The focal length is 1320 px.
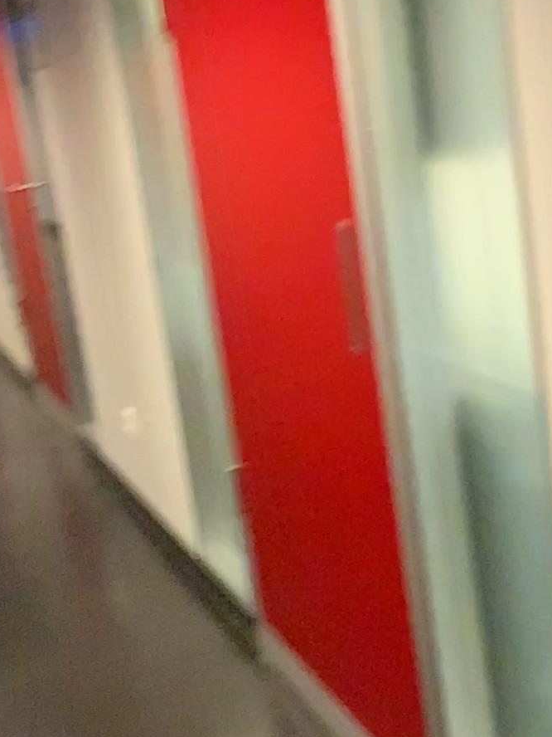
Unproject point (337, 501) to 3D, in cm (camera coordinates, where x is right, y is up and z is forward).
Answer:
(12, -26, 257)

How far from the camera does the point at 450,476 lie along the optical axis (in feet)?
7.03

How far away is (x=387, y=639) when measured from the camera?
8.17ft

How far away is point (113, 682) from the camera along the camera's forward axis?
3.19 m

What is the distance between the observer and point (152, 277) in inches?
150

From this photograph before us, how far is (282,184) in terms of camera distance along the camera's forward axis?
99.0 inches

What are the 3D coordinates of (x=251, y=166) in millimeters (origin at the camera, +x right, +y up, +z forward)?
(-51, 412, 2672)

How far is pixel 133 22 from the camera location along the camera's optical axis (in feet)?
11.4

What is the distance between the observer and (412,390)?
6.95 ft

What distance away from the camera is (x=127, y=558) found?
4.03m

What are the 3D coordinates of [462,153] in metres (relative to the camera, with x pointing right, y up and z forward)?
(0.28, 0.32, 1.97)

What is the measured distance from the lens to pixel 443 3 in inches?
76.3
